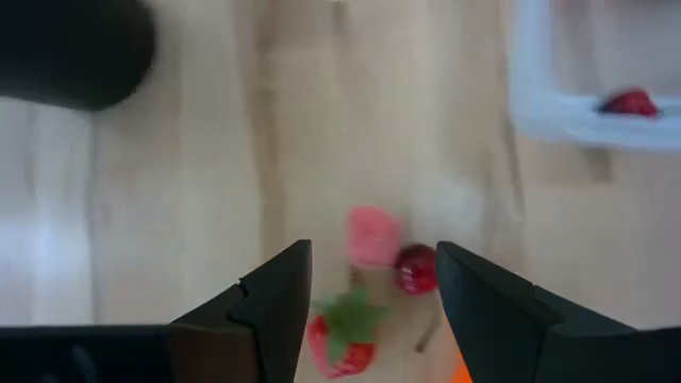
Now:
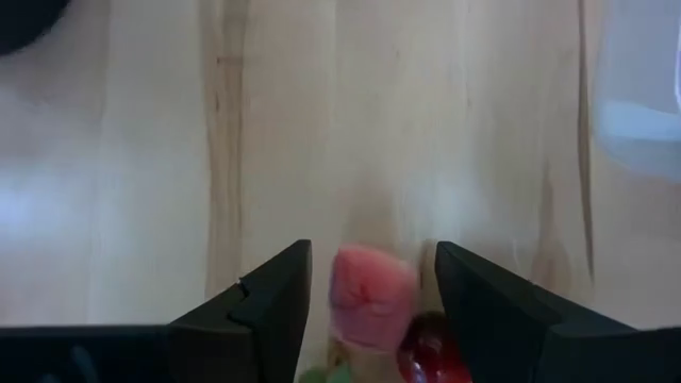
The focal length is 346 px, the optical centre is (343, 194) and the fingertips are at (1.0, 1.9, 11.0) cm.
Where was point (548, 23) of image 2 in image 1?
[480, 45]
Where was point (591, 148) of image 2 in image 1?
[515, 137]
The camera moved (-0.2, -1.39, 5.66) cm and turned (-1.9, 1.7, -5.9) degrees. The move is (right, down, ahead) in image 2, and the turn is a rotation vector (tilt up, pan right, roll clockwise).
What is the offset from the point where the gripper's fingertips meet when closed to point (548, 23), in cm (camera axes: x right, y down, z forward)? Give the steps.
Match in image 1: (480, 45)
Lens distortion: small
With the camera's turn undone = (480, 45) rotated by (1.9, -1.7, 5.9) degrees = (485, 48)
Parallax in x = 485 - 548 = -63 px
Pixels from centre = 485 - 343 = 142 px
Depth = (focal length × move right - pixels from centre × move ahead) / parallax = (346 × (-0.2) - 142 × 5.66) / (-63) = (-69.2 - 803.72) / (-63) = -872.92 / (-63) = 13.9 cm
Right of the camera ≈ 8.4 cm
Down from the camera ≈ -7.0 cm
Offset = (right, down, depth) - fingertips = (8.4, -7.0, 13.9) - (1.0, 1.9, 11.0) = (7.4, -8.9, 2.9) cm
Between the fingers? no
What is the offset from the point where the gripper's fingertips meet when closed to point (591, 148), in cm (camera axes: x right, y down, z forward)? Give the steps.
Match in image 1: (515, 137)
Lens distortion: small
With the camera's turn undone = (515, 137) rotated by (1.9, -1.7, 5.9) degrees = (509, 143)
Parallax in x = 509 - 591 = -82 px
Pixels from centre = 509 - 343 = 166 px
Depth = (focal length × move right - pixels from centre × move ahead) / parallax = (346 × (-0.2) - 166 × 5.66) / (-82) = (-69.2 - 939.56) / (-82) = -1008.76 / (-82) = 12.3 cm
Right of the camera = (x - centre x) × depth / focal length = (591 - 343) × 12.3 / 346 = 8.8 cm
Down from the camera = (y - centre y) × depth / focal length = (148 - 194) × 12.3 / 346 = -1.6 cm
Offset = (right, down, depth) - fingertips = (8.8, -1.6, 12.3) - (1.0, 1.9, 11.0) = (7.8, -3.5, 1.3) cm
Between the fingers? no
